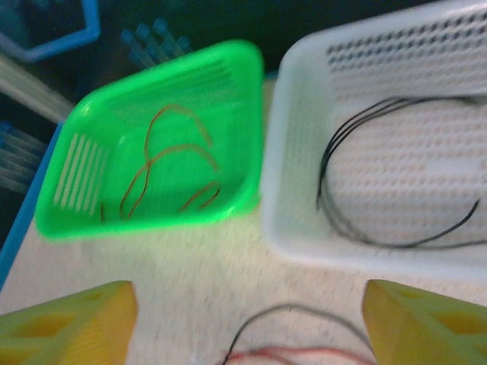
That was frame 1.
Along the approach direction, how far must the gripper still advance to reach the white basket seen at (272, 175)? 20.4 centimetres
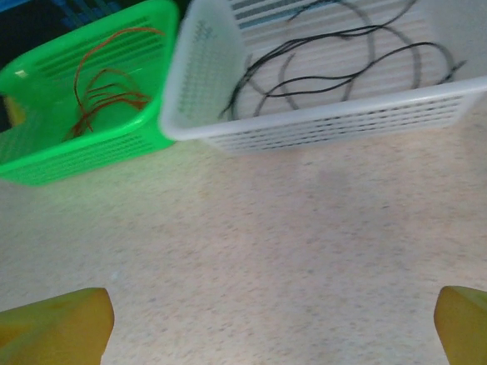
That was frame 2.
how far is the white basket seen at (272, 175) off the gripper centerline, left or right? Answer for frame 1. 2.6 centimetres right
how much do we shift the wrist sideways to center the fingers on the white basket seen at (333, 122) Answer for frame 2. 6.2 centimetres right
